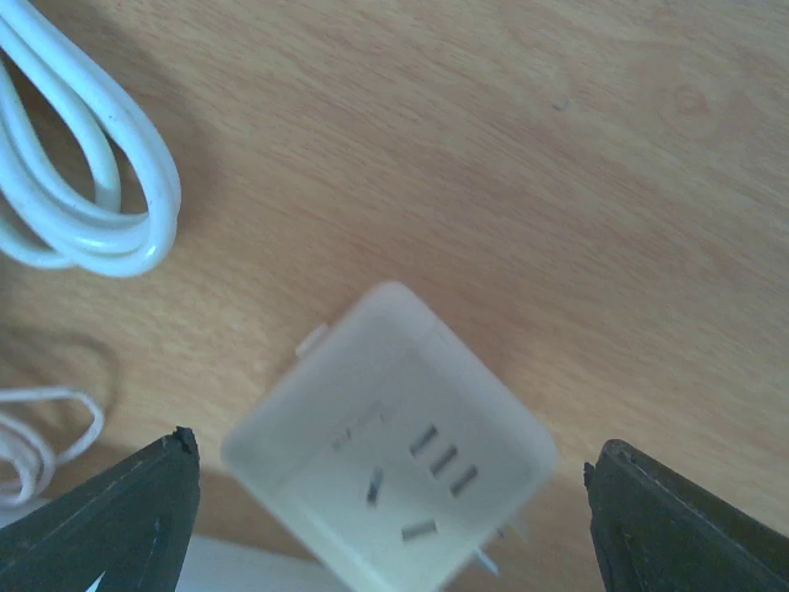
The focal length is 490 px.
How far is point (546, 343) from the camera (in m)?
0.16
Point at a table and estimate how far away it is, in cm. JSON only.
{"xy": [555, 185], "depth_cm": 16.4}
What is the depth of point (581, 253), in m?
0.17
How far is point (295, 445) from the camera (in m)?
0.10
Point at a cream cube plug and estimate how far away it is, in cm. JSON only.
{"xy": [370, 396], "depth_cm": 10.2}
